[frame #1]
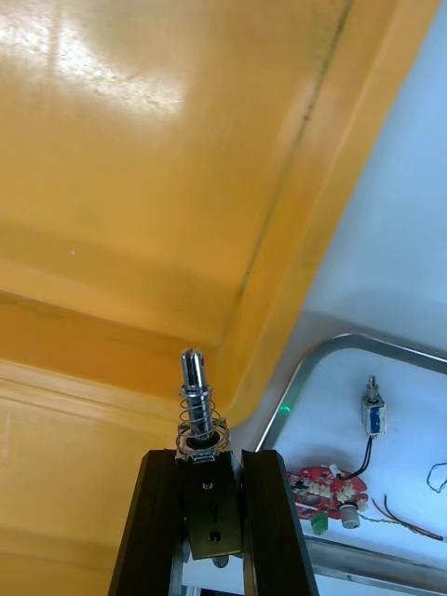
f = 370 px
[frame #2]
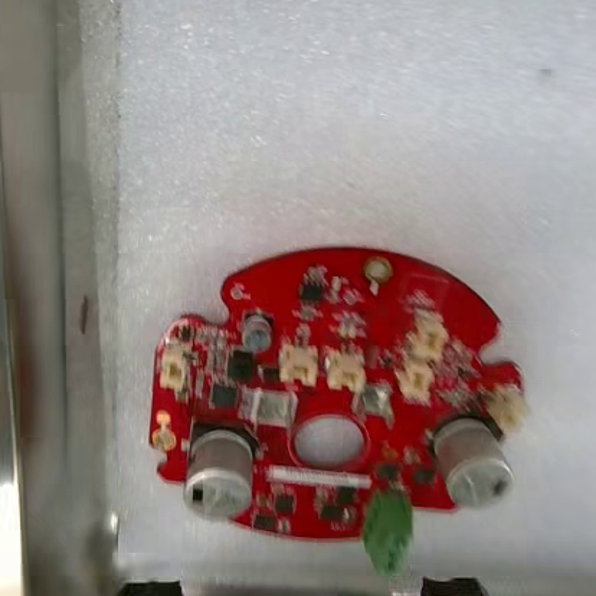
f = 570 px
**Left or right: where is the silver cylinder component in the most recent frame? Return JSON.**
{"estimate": "right"}

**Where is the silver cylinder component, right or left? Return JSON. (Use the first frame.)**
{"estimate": "right"}

